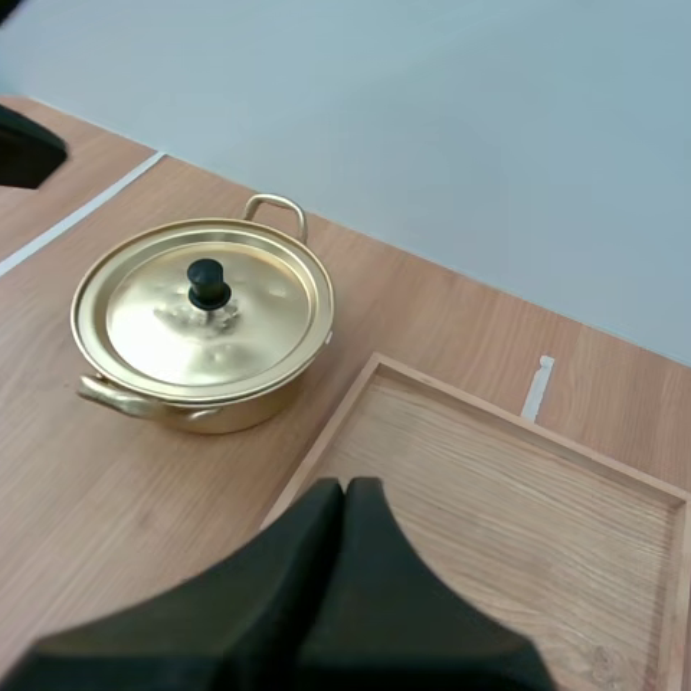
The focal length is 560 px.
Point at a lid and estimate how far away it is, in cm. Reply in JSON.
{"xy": [256, 310], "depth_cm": 37.6}
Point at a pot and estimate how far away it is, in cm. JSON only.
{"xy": [220, 411], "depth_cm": 34.8}
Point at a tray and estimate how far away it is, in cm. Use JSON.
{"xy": [523, 488], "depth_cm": 39.6}
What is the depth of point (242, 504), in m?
0.368
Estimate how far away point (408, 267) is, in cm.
53.5
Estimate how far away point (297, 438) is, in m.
0.404
